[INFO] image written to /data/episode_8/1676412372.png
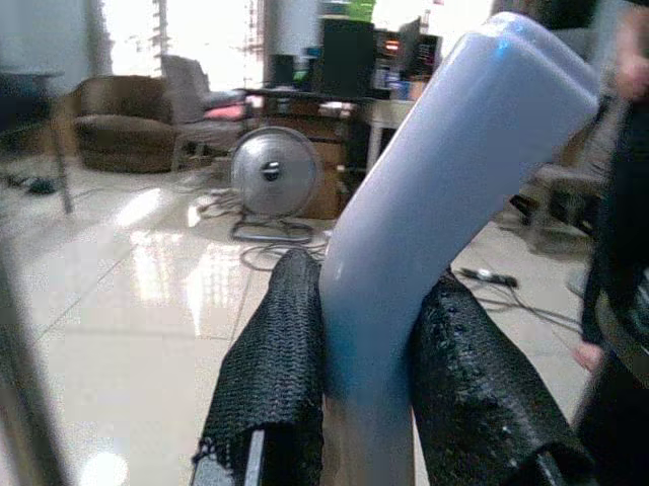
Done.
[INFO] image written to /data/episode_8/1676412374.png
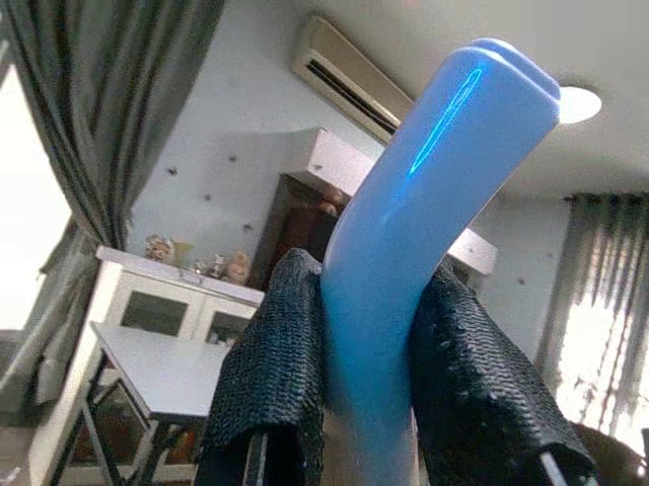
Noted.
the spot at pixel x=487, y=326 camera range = 7 cm
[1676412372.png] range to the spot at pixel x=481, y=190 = 7 cm
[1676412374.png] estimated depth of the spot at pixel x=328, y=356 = 8 cm
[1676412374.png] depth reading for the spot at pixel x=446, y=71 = 8 cm
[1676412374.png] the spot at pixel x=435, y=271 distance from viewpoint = 8 cm
